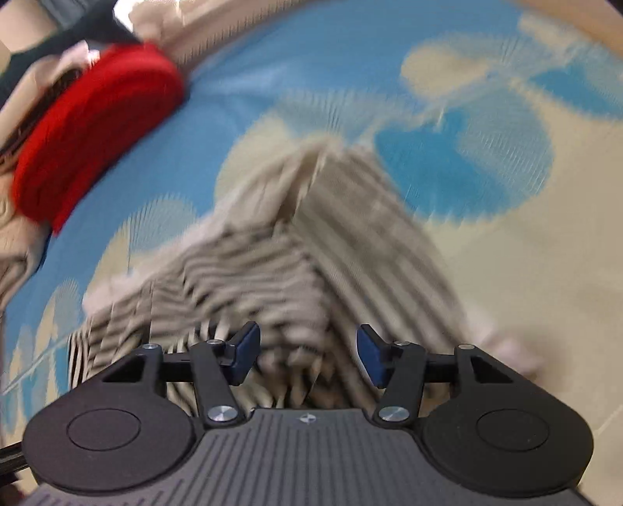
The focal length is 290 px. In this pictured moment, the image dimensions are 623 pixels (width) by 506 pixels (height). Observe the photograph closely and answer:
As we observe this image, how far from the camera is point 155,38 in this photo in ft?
2.451

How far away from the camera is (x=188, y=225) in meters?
0.367

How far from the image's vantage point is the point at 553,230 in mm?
182

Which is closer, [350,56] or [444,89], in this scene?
[444,89]

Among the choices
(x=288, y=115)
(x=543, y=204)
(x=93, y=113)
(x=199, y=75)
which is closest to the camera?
(x=543, y=204)

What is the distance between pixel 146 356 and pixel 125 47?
0.896 metres

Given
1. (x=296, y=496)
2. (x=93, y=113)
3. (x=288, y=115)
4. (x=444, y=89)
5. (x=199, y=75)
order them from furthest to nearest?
(x=199, y=75) > (x=93, y=113) > (x=288, y=115) > (x=444, y=89) > (x=296, y=496)

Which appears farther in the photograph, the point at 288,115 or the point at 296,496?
the point at 288,115

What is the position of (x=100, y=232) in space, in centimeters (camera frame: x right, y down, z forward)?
(-41.9, -5.9, 48.9)

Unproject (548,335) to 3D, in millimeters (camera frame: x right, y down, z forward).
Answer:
(182, 55, 156)

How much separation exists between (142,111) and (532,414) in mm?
769

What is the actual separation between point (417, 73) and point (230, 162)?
0.988 ft

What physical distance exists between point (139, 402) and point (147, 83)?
27.75 inches

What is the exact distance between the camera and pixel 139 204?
0.458m

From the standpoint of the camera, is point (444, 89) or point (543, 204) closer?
point (543, 204)

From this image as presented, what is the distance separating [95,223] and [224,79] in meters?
0.439

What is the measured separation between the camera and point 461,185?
23.8 centimetres

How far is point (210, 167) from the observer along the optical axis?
407 mm

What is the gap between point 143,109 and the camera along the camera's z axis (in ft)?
1.775

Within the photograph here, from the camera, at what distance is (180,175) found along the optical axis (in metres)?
0.436

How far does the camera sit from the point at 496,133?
0.243 meters

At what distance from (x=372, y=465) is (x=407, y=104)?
0.373 meters

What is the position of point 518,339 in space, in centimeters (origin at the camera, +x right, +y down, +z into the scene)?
(15.7, 5.8, 16.7)
